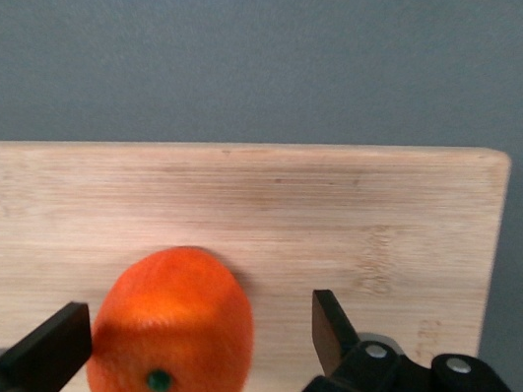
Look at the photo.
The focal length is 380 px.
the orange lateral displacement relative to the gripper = Left by 0.8 cm
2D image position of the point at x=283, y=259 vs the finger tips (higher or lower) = Higher
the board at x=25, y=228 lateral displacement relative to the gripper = Left by 8.7 cm
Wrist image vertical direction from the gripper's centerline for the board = Up
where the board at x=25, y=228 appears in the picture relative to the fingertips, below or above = Above
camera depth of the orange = 13.8 cm
